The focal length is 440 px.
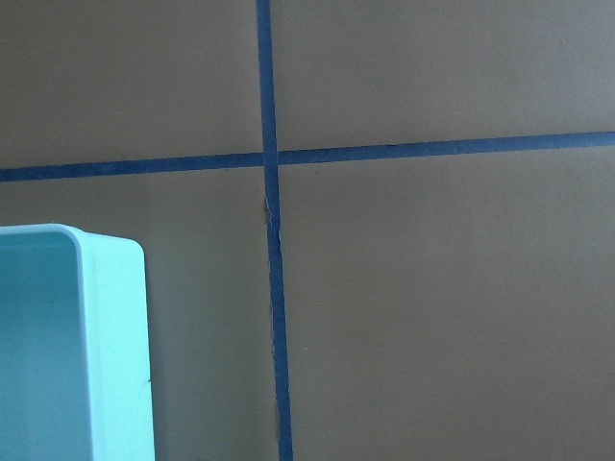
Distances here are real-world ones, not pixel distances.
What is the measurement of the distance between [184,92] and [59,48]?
10.1 cm

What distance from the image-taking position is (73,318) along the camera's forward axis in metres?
0.32

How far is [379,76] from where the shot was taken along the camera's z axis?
1.072 ft

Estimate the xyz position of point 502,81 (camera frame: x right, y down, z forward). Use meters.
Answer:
(0.142, -0.109, 0.325)

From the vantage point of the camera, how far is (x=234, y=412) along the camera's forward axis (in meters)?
0.33

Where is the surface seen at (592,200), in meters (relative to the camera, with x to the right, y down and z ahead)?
(0.207, -0.021, 0.324)

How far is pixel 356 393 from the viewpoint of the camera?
0.33 m

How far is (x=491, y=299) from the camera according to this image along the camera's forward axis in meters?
0.32

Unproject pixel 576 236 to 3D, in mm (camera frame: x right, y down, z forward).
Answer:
(195, 6, 324)

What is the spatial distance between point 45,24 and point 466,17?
1.026ft

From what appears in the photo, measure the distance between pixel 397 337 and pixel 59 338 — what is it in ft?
0.81

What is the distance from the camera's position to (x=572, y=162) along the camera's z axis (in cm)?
32.4

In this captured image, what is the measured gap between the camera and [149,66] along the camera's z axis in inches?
12.96

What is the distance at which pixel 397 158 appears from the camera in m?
0.33

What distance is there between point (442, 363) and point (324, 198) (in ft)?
0.49

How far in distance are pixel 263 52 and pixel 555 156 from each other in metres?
0.23

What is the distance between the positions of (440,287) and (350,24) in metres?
0.20

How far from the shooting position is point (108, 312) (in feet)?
0.81
